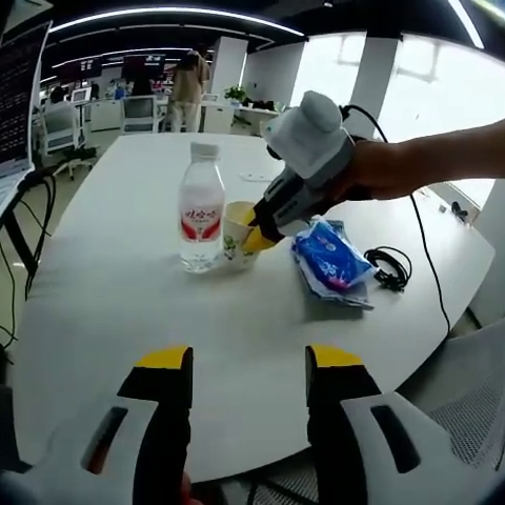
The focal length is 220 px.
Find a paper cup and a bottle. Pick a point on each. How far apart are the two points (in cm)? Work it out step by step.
Paper cup: at (235, 231), depth ≈ 28.4 cm
Bottle: at (202, 188), depth ≈ 22.8 cm
Offset across the image ≈ 5.3 cm
Depth offset = 28.4 − 22.8 = 5.6 cm
Total distance = √(offset across the image² + depth offset²) = √(5.3² + 5.6²) = 7.7 cm
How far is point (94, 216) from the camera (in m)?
0.358
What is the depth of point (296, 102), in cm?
377.2
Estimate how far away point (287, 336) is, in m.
0.254
